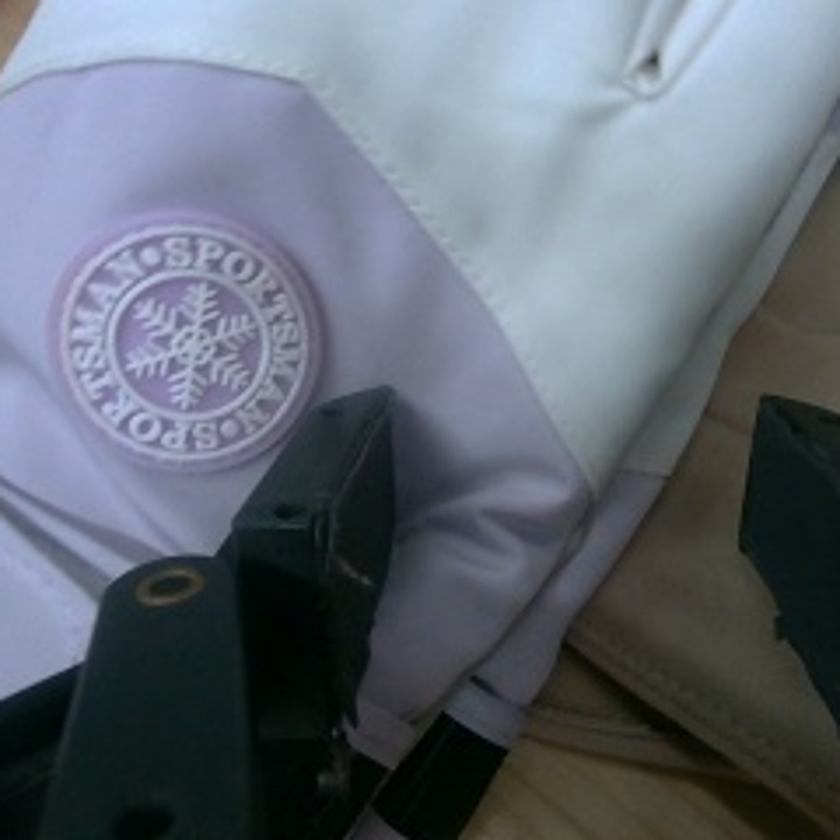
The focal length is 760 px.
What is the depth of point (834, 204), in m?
0.144
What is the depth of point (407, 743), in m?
0.097
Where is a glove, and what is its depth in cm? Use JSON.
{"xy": [309, 201], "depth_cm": 9.3}
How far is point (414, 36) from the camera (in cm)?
9.3
